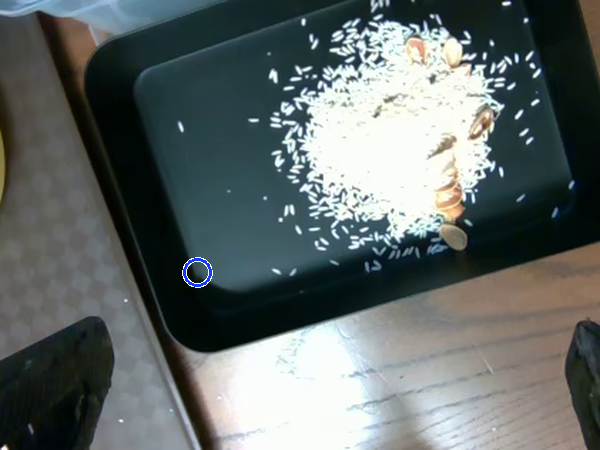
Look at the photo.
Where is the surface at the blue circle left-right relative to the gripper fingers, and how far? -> 91 mm to the left
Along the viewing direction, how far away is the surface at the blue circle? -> 305 mm
